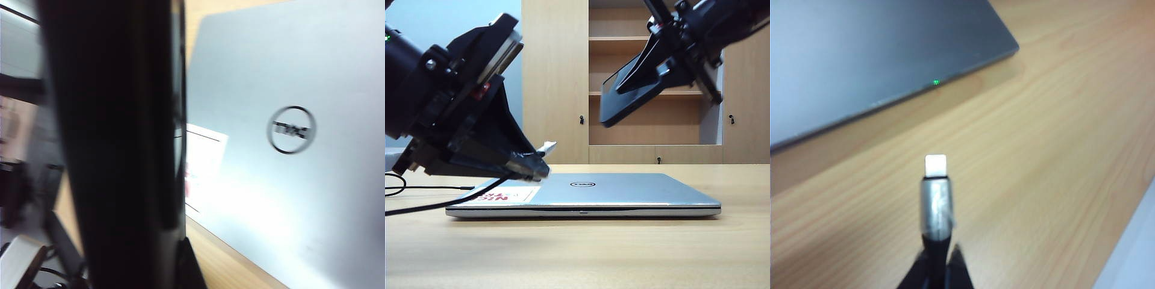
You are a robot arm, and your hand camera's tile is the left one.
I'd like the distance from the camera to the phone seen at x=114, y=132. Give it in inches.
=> 2.0 inches
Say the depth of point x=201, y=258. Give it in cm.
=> 29.6 centimeters
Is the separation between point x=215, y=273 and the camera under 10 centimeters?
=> No
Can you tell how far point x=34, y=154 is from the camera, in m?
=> 2.958 meters
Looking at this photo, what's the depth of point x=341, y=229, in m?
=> 0.184 meters
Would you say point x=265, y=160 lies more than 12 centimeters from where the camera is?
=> Yes
